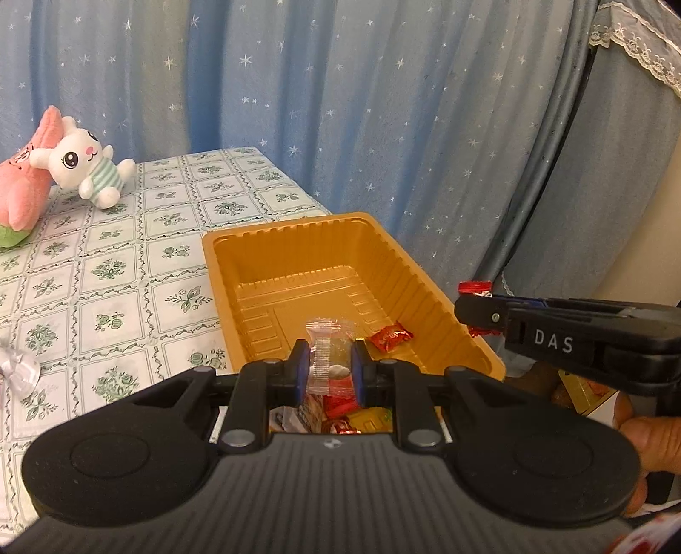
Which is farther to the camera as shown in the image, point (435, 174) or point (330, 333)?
point (435, 174)

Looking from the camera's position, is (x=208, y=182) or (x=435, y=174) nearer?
(x=208, y=182)

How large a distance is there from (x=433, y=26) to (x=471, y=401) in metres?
0.867

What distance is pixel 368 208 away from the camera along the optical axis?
3.145ft

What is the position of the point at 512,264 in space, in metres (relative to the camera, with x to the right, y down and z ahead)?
(0.700, -0.022, 1.096)

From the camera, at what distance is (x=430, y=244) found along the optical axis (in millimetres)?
1231

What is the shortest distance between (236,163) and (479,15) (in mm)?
821

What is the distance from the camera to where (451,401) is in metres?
0.084

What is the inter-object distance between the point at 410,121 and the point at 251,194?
0.497m

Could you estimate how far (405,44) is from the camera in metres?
0.637

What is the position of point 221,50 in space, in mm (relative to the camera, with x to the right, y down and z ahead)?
(-261, -518, 591)

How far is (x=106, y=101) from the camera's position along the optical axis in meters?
0.548

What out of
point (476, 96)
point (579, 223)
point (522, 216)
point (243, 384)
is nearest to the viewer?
point (243, 384)

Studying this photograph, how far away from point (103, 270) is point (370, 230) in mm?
354

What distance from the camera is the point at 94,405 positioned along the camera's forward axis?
0.711ft

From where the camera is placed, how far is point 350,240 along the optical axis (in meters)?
0.411

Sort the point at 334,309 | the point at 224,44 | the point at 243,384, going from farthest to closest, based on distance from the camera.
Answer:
the point at 224,44 > the point at 334,309 > the point at 243,384

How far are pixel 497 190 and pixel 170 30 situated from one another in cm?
110.5

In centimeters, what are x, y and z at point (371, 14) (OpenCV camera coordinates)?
(9.7, -62.3, 59.1)

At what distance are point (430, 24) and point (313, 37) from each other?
0.969 feet

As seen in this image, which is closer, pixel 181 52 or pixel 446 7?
pixel 181 52

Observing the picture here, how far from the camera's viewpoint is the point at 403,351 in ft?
1.080

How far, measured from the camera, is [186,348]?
29.0 centimetres
